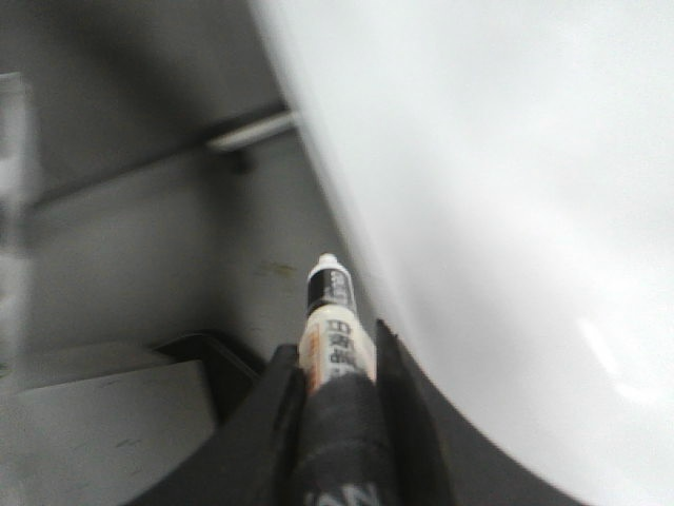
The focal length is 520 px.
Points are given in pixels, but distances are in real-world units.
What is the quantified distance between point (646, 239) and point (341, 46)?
0.942ft

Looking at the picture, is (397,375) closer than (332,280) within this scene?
Yes

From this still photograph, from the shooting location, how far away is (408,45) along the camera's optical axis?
1.229ft

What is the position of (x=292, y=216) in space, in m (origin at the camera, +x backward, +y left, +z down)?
(-1.186, 0.095, -0.055)

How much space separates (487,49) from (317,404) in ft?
0.965

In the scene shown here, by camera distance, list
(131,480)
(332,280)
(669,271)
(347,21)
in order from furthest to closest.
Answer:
(131,480) → (347,21) → (669,271) → (332,280)

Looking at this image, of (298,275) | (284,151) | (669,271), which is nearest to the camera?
(669,271)

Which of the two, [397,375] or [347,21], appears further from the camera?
[347,21]

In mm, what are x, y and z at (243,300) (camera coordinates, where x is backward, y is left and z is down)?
(-1130, 195, 131)

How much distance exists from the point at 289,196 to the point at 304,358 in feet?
3.628

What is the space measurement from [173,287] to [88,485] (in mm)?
619

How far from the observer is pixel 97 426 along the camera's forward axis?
0.609 meters

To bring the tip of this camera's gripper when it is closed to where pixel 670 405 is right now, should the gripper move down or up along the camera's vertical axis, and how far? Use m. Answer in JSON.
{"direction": "down", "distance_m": 0.048}

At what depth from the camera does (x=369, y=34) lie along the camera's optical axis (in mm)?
410

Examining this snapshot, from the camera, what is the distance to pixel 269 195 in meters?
1.204

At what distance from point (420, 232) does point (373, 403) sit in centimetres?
30.9

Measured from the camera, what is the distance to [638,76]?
255mm

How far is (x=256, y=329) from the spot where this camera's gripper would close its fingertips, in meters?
1.016

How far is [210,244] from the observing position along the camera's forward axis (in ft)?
3.860

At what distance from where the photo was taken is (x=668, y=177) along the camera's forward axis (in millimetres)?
246

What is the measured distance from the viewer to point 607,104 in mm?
268

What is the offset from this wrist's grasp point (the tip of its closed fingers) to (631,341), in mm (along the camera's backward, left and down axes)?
(-150, -149, 19)

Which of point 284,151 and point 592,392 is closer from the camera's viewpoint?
point 592,392

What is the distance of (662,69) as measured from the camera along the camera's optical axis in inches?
9.70

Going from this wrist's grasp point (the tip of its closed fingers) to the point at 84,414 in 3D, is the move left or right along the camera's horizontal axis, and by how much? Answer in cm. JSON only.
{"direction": "left", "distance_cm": 28.9}

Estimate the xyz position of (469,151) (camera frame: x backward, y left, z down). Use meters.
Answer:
(-0.339, -0.088, -0.058)

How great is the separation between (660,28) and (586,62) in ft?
0.121
